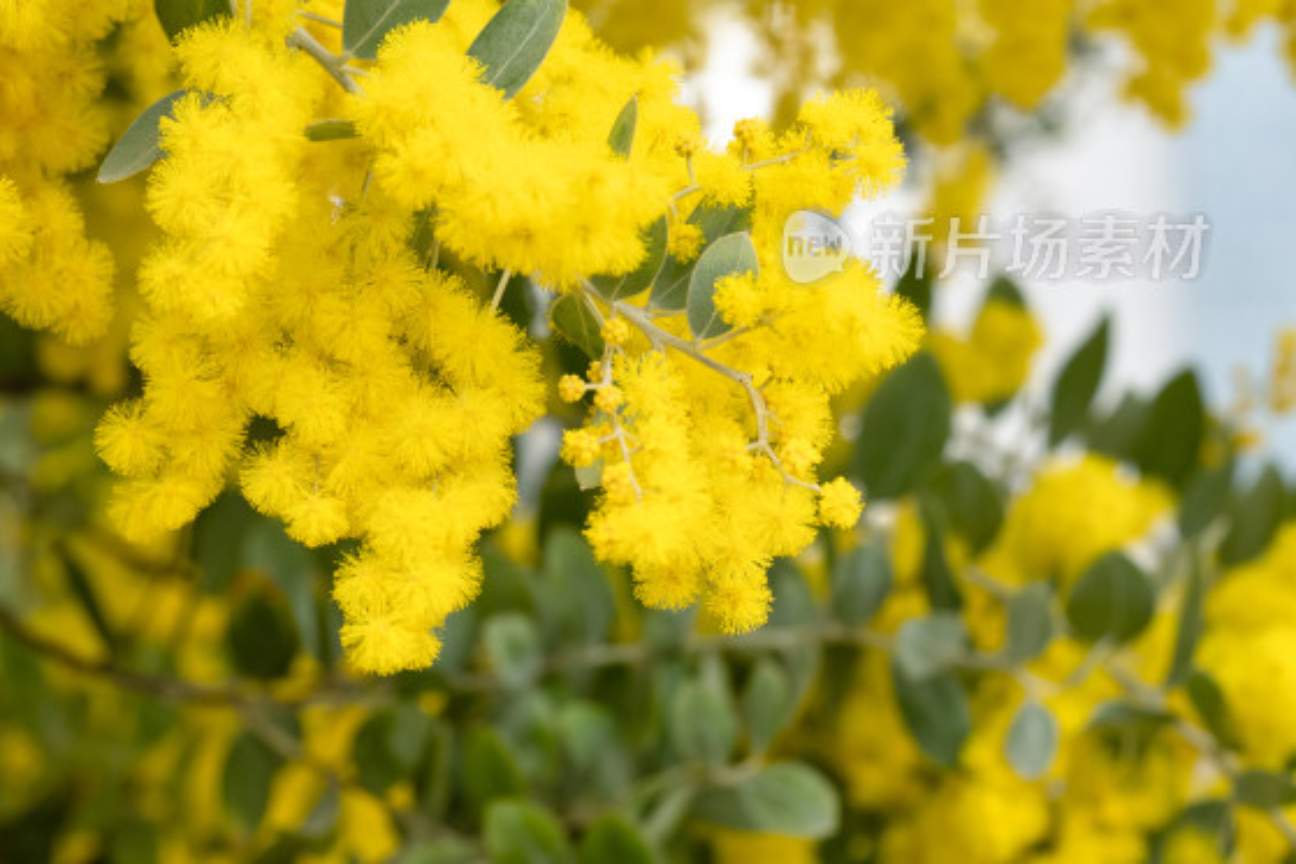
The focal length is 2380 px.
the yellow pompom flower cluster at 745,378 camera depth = 0.223 m
